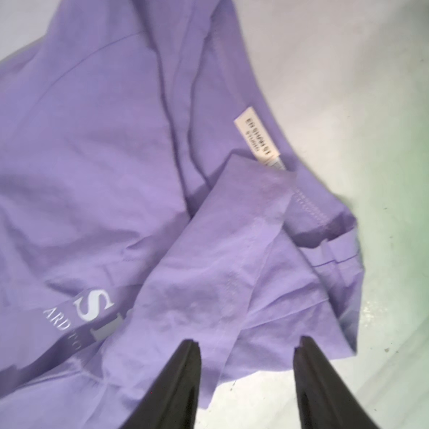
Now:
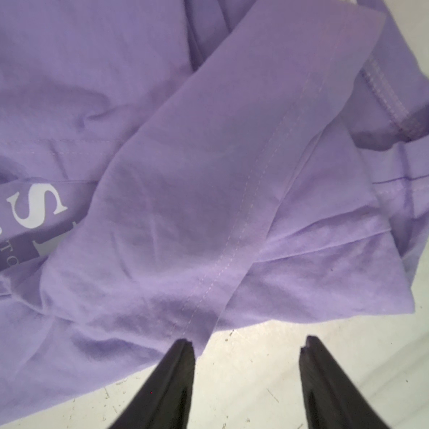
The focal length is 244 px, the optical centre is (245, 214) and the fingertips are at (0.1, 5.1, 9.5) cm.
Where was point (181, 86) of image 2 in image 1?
[183, 230]
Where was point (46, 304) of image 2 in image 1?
[106, 376]
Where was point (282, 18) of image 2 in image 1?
[236, 183]
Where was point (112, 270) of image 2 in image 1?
[148, 348]
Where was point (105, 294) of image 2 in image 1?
[144, 365]
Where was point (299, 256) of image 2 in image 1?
[272, 322]
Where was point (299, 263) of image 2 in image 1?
[272, 327]
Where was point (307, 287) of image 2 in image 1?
[279, 344]
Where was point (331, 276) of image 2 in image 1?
[293, 335]
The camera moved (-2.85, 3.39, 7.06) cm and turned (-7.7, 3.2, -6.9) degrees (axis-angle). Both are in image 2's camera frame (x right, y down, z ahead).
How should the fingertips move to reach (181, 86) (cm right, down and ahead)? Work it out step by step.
In image 1: (183, 230)
Lens distortion: small, but non-square pixels can throw off triangulation
Depth by eye ≈ 11.0 cm
Right of the camera ≈ -2.9 cm
Down from the camera ≈ -5.4 cm
From the fingertips = (right, down, depth) - fingertips = (-2.9, -5.4, 11.0) - (0.1, 5.1, 9.5) = (-3.0, -10.5, 1.5) cm
Between the fingers? no
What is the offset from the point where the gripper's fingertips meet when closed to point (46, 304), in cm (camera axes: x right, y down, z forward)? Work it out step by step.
In image 1: (106, 376)
Lens distortion: small
Without the rotation = (106, 376) rotated by (7.7, -3.2, 6.9) degrees = (82, 320)
Parallax in x = 82 - 46 = 36 px
Pixels from centre = 82 - 245 = -163 px
Depth = (focal length · move right - pixels from centre · move ahead) / parallax = (244 · (-2.85) - (-163) · 7.06) / 36 = (-695.4 - (-1150.78)) / 36 = 455.38 / 36 = 12.6 cm
Right of the camera ≈ -10.3 cm
Down from the camera ≈ 4.4 cm
From the fingertips = (right, down, depth) - fingertips = (-10.3, 4.4, 12.6) - (0.1, 5.1, 9.5) = (-10.4, -0.7, 3.1) cm
Between the fingers? no
